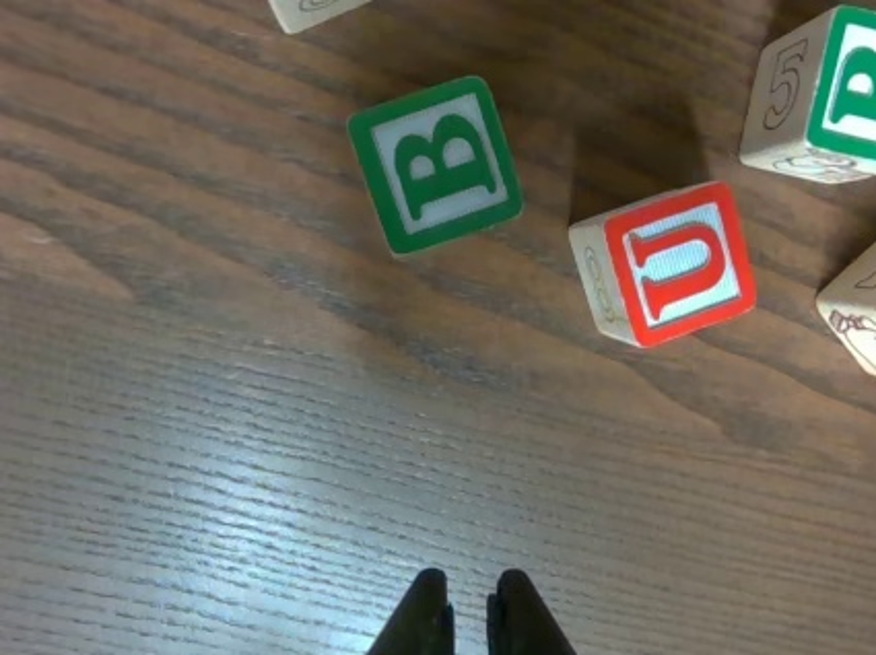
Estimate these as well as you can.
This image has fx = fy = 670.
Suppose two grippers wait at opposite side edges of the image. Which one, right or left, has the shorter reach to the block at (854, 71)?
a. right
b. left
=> a.
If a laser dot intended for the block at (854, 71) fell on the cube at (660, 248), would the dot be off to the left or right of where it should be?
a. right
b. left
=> b.
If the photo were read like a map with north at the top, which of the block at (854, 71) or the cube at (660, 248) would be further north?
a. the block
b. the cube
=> a.
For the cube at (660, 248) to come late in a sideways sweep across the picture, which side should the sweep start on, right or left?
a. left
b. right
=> a.
